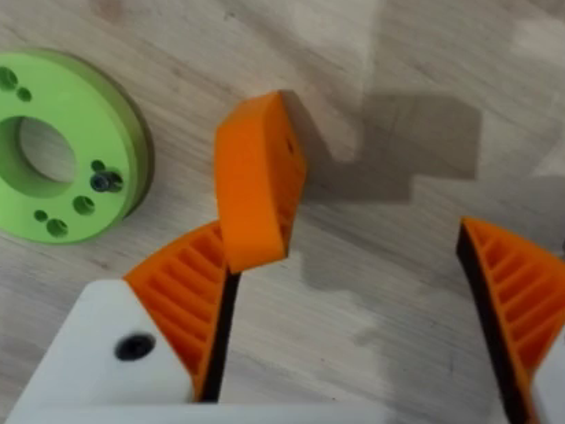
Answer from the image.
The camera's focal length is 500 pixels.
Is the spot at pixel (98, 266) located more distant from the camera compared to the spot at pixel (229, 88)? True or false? True
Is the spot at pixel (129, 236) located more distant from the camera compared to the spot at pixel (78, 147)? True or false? True
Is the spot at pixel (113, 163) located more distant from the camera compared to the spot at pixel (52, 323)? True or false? False
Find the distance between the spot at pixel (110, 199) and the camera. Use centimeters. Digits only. 24.4
